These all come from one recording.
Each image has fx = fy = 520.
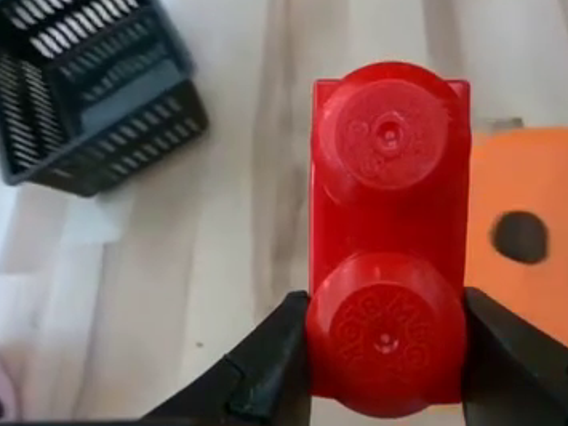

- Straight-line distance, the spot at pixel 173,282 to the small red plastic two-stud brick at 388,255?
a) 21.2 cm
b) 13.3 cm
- a)
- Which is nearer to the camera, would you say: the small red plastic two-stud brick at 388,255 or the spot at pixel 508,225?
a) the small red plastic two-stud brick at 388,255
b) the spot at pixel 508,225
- a)
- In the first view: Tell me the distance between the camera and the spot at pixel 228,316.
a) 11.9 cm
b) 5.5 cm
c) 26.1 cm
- c)
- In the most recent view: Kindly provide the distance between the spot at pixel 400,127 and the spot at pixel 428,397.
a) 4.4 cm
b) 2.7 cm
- a)
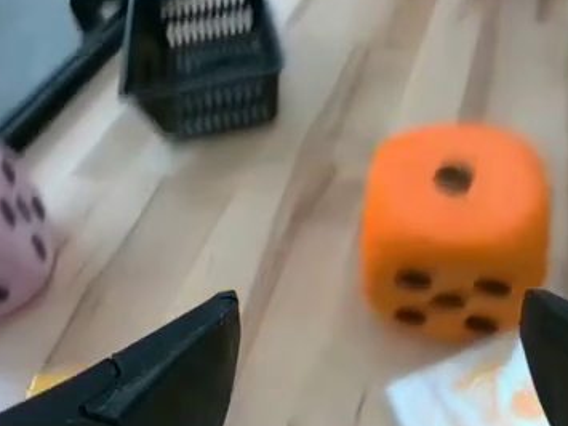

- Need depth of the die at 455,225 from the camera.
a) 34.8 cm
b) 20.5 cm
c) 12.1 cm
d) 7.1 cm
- b)
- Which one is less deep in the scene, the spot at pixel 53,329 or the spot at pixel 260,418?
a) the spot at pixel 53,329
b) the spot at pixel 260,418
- b)
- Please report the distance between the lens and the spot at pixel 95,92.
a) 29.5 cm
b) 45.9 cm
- b)
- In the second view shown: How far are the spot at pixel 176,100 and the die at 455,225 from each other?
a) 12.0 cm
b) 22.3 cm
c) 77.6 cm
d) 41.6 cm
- b)
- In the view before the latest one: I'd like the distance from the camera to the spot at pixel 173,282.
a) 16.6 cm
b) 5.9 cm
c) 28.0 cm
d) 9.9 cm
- c)
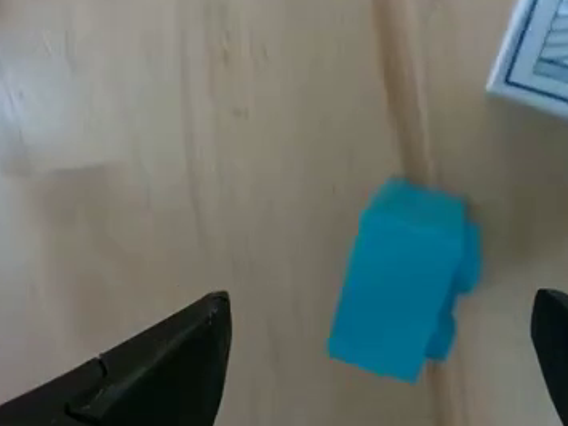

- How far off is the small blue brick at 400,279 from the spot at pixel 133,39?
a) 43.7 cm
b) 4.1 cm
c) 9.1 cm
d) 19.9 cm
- c)
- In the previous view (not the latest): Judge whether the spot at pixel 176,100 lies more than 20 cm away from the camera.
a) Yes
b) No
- a)
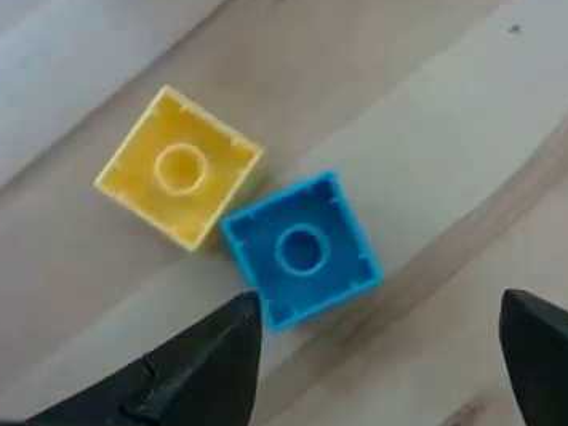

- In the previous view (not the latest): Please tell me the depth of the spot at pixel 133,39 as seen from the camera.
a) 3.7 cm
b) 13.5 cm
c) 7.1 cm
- b)
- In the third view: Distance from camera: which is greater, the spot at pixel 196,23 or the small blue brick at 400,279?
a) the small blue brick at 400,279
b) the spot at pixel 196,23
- b)
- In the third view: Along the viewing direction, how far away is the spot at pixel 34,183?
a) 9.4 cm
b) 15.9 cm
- b)
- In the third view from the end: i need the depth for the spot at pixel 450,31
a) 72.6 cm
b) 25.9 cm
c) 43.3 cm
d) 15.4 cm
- c)
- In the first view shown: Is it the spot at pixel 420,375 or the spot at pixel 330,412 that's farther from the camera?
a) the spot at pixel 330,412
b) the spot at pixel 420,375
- a)
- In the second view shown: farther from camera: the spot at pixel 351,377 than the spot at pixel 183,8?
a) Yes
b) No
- b)
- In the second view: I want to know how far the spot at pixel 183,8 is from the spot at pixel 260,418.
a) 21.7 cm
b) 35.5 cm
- b)
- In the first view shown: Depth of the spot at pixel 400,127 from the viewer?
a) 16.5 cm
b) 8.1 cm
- b)
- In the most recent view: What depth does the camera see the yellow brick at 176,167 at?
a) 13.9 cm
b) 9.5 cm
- a)
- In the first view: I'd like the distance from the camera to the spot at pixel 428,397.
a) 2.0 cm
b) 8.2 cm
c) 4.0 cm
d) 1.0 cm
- b)
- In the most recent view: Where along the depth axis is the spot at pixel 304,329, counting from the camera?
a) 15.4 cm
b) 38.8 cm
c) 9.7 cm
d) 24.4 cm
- a)
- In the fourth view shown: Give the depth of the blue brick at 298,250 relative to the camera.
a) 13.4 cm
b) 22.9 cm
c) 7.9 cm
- a)
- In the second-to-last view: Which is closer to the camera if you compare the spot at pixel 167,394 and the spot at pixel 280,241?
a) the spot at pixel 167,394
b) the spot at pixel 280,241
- a)
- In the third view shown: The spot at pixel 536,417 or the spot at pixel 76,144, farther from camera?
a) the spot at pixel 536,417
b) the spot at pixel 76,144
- b)
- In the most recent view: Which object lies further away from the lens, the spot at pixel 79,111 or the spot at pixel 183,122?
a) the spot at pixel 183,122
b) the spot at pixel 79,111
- b)
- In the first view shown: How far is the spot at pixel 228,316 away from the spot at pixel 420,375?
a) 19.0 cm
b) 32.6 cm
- a)
